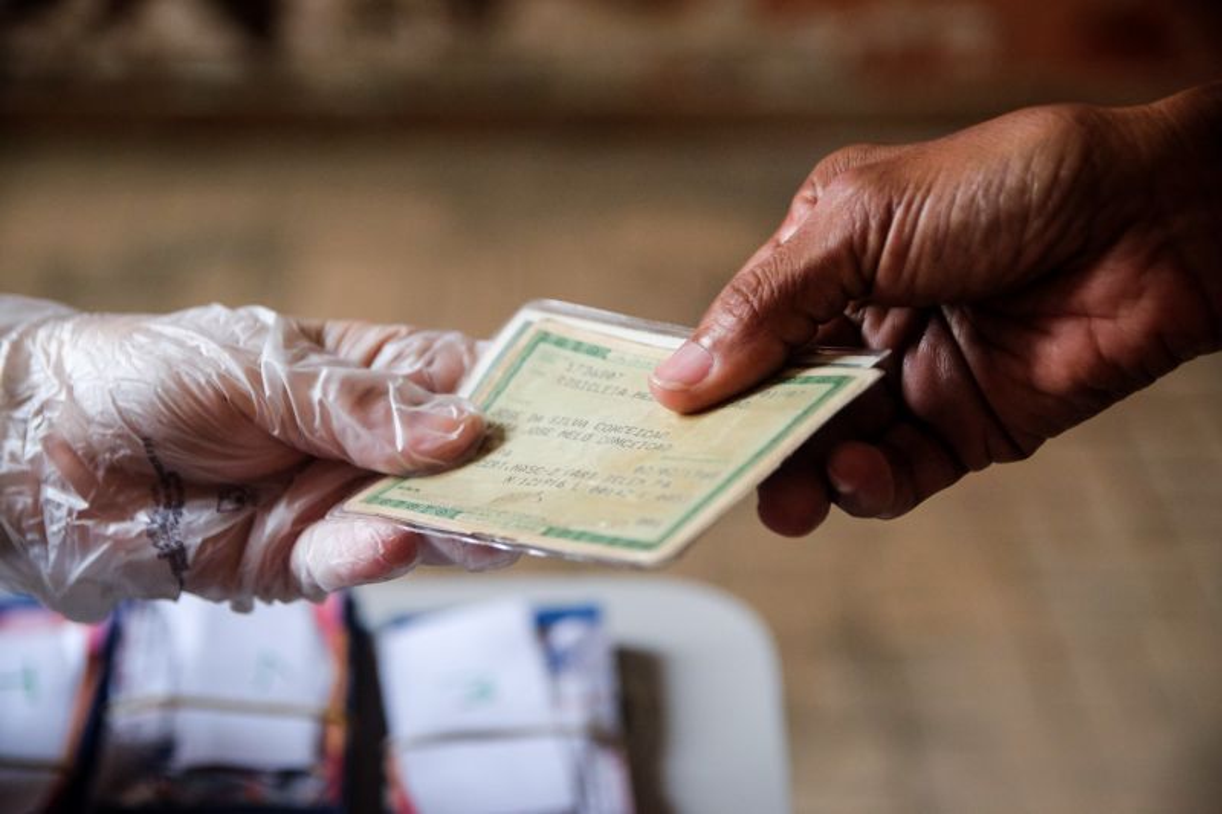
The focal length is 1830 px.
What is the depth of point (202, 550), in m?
0.433
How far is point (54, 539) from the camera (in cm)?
42.4
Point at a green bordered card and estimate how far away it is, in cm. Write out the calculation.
Position in the image: (610, 445)
Opposite edges: (344, 509), (876, 376)
Size in pixels = sqrt((876 - 344)**2 + (509 - 376)**2) = 548 px
Actual size ~ 12.0 cm
Depth = focal length * actual size / size in pixels = 1830 * 12.0 / 548 = 40.1 cm
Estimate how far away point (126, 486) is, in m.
0.432
